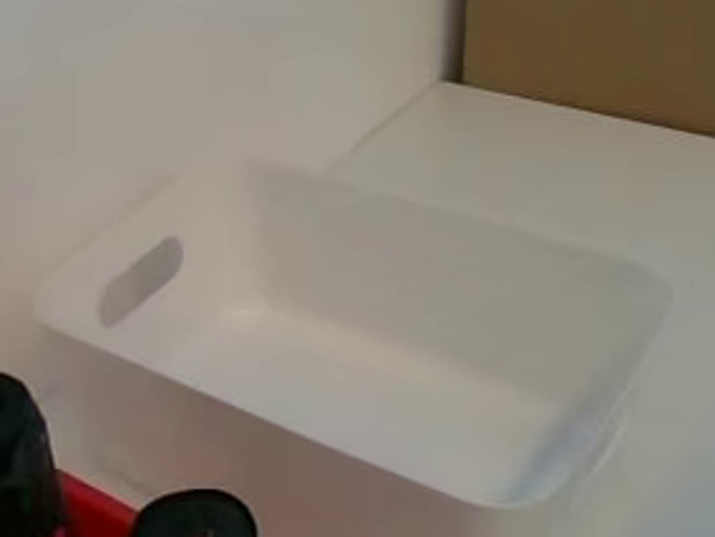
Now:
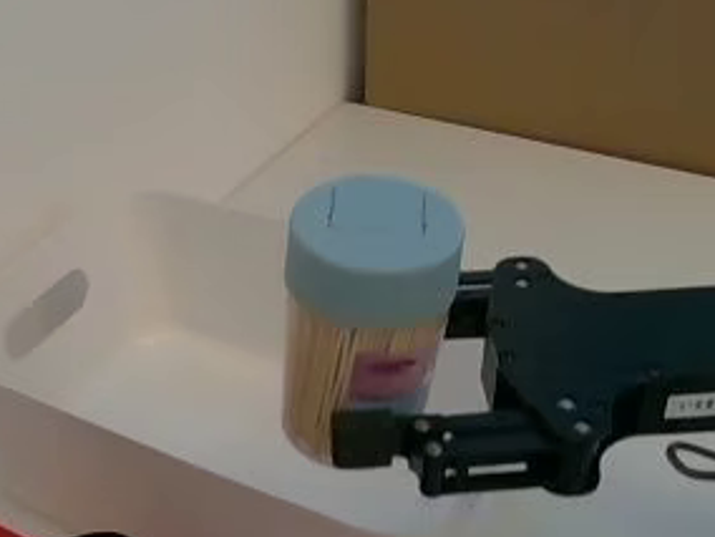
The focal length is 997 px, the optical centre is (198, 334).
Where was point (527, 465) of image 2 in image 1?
moved
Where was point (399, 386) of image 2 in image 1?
moved
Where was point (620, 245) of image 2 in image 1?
out of view
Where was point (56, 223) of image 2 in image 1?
[154, 190]
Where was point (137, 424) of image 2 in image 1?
[230, 394]
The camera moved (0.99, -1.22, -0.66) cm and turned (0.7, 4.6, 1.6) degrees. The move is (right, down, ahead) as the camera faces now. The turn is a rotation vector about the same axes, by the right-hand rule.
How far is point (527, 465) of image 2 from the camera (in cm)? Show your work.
In image 1: it moved, so can't triangulate
Depth by eye ~ 28.9 cm
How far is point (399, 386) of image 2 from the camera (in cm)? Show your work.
In image 1: it moved, so can't triangulate
Depth by eye ~ 30.4 cm
